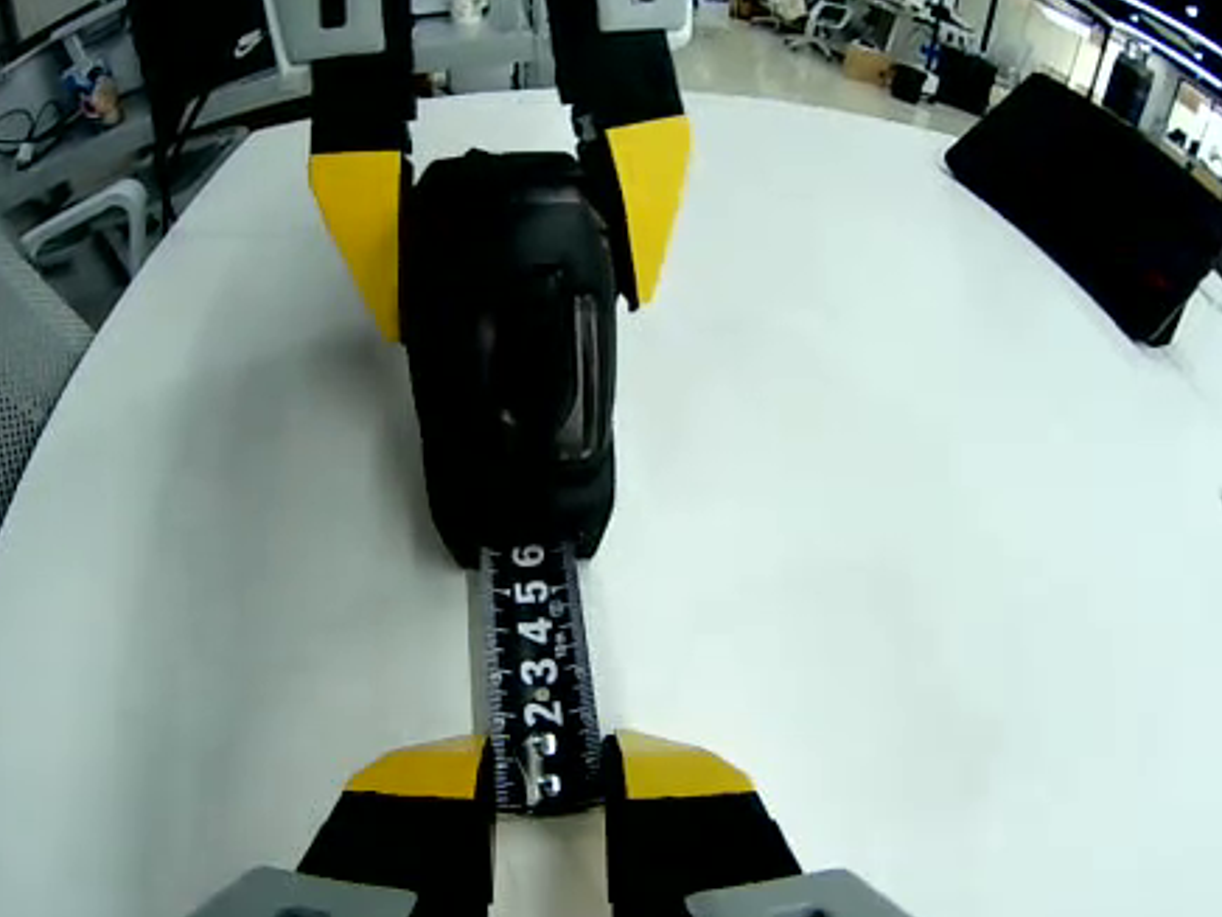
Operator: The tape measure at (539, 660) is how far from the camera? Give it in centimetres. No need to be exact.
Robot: roughly 13 cm
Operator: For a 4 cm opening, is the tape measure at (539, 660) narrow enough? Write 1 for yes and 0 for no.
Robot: 1
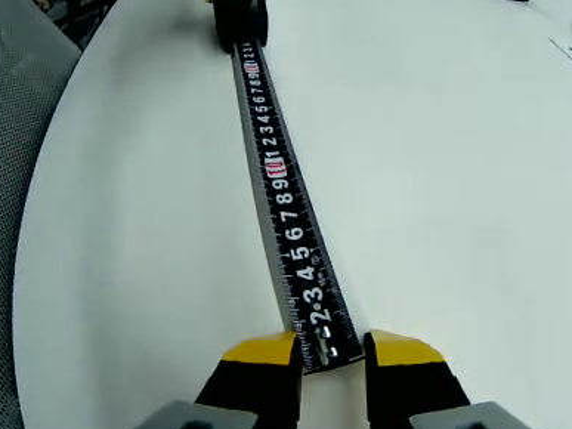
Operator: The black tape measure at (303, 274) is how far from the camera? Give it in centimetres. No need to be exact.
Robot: roughly 14 cm
